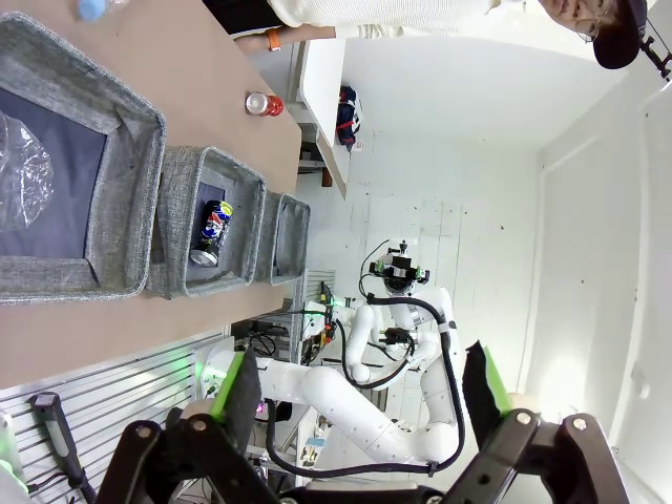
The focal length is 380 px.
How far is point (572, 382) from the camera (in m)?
2.324
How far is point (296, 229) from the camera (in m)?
1.126
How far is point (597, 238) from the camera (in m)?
2.196
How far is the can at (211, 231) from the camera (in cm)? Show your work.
Real span ≈ 12.0 cm
Opposite edges: (201, 266), (221, 201)
Apparent span = sqrt((221 - 201)^2 + (266 - 201)^2) = 68 px
Depth = focal length * real span / apparent span = 380 * 12.0 / 68 = 67.1 cm
